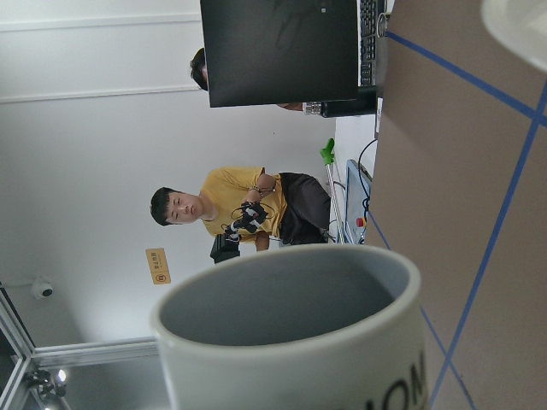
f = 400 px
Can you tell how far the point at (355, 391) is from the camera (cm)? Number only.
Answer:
10.1
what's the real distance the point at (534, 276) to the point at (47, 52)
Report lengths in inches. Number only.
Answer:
109.8
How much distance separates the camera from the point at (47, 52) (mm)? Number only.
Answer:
2416
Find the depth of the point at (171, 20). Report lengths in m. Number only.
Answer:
2.405
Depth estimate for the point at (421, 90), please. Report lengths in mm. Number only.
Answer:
634
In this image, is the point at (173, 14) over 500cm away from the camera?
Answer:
No.
